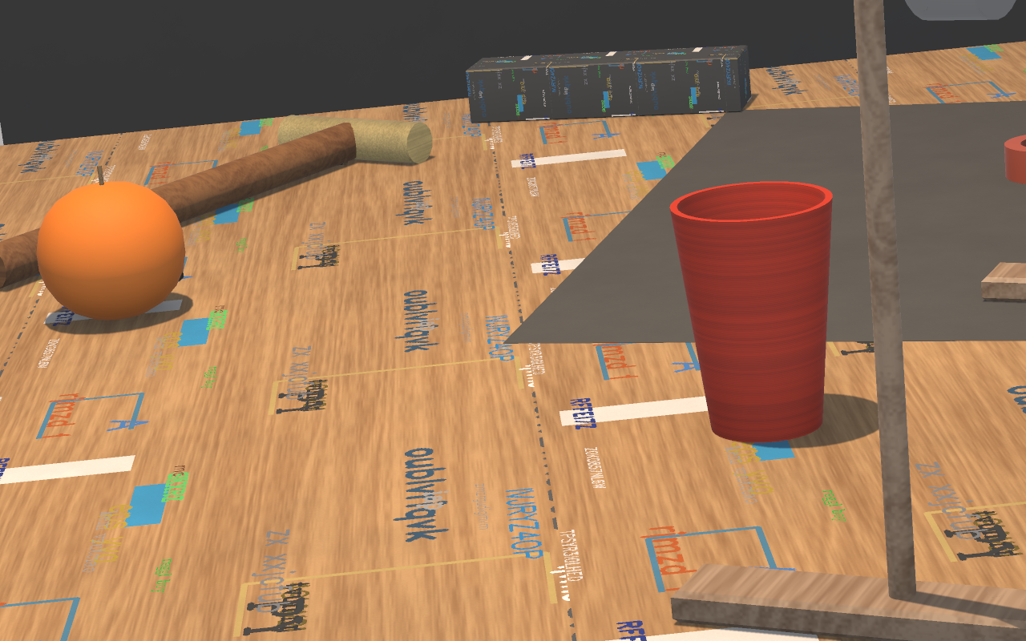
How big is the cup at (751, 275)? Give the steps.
Physical size ≈ 11.3 cm
Edge pixels: (751, 182), (751, 441)
Size in the image = 441 - 182 = 259 px
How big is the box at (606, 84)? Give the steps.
Physical size ≈ 19.2 cm
Edge pixels: (468, 91), (749, 78)
Size in the image = √((749 - 468)² + (91 - 78)²) = 281 px
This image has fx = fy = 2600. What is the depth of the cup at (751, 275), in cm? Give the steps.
Depth = focal length · physical size / size in the image = 2600 · 11.3 / 259 = 113.4 cm
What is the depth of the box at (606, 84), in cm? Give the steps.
Depth = focal length · physical size / size in the image = 2600 · 19.2 / 281 = 177.7 cm
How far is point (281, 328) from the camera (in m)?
1.336
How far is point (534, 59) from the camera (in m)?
1.793
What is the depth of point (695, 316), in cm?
109.4
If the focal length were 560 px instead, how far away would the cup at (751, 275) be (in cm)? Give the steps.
Depth = focal length · physical size / size in the image = 560 · 11.3 / 259 = 24.4 cm
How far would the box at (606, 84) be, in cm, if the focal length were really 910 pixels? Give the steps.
Depth = focal length · physical size / size in the image = 910 · 19.2 / 281 = 62.2 cm
